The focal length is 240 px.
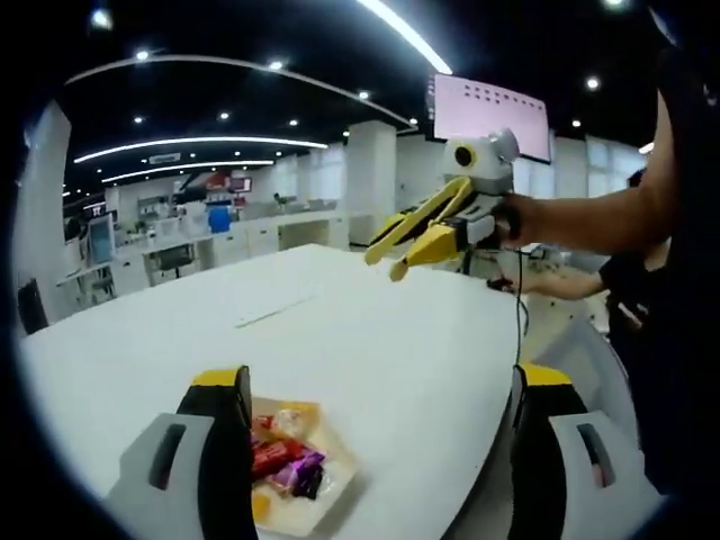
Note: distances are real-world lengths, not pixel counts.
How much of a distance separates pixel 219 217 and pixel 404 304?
235.7cm

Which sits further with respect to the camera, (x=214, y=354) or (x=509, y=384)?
(x=214, y=354)

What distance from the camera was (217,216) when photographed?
6.871ft

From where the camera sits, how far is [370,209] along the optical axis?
14.916 ft

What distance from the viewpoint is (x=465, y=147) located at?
21.9 cm

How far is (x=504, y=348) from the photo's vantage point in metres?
0.45

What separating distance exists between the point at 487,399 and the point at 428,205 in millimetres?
324

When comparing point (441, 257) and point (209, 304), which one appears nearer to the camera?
point (441, 257)

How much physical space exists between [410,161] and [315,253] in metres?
4.61

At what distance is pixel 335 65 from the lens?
2.39m

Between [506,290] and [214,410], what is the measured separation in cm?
86.1

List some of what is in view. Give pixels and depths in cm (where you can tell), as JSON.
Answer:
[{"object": "shallow beige container", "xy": [294, 509]}, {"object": "thin strip", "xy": [275, 312], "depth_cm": 60.7}]

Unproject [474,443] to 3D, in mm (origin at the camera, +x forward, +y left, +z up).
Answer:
(242, -137, -243)

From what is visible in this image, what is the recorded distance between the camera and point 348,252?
1.25 metres

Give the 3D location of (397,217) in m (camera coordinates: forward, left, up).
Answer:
(0.243, -0.023, 0.053)

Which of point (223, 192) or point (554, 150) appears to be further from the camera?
point (223, 192)

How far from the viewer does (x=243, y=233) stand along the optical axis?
89.81 inches

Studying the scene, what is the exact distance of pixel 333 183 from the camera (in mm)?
5537
